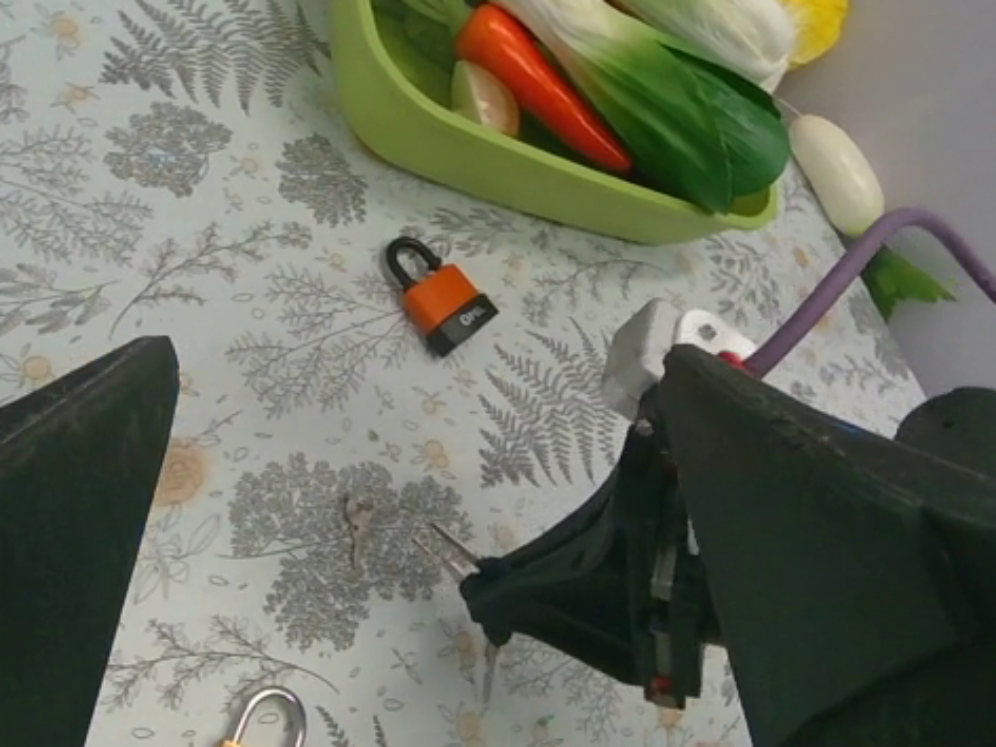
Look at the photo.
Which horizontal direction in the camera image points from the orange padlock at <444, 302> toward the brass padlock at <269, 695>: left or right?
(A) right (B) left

(B) left

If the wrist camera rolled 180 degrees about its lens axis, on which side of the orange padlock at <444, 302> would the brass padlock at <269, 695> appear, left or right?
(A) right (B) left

(A) right

